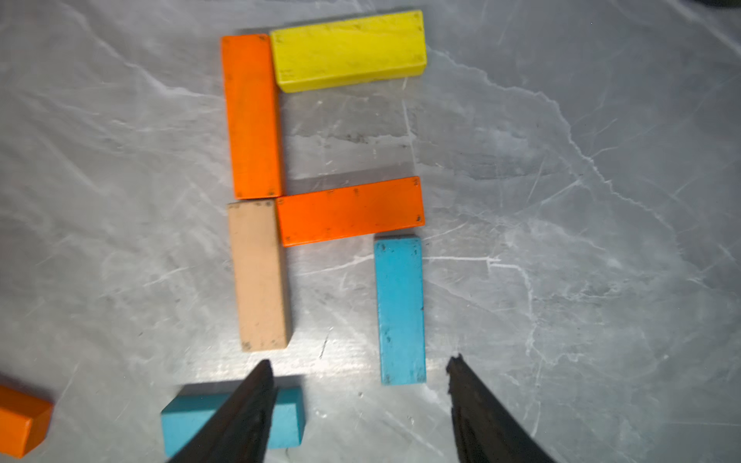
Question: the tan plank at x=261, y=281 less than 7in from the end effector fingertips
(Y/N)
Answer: Y

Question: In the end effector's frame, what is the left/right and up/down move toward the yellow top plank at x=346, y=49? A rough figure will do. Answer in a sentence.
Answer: The in-plane displacement from the gripper axis to the yellow top plank at x=346, y=49 amounts to 1cm to the left and 11cm up.

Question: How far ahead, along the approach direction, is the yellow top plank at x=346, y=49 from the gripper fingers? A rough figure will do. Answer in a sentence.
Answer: The axial distance from the jaws to the yellow top plank at x=346, y=49 is 12cm.

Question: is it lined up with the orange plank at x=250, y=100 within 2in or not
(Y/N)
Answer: N

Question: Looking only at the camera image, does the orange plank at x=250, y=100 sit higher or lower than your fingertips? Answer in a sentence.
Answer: The orange plank at x=250, y=100 is higher in the camera image.

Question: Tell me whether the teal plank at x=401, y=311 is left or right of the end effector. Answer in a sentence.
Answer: To center on the teal plank at x=401, y=311, the arm must translate right.

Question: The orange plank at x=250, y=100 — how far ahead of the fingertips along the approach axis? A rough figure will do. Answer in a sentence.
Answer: For the fingertips to be even with the orange plank at x=250, y=100, the arm must advance 11cm.

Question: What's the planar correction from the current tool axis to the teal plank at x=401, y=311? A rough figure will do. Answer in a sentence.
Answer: To line the gripper up with the teal plank at x=401, y=311 in its own frame, it should move 2cm to the right and 3cm down.

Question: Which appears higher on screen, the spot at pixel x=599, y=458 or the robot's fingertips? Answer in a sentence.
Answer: The robot's fingertips are higher in the image.

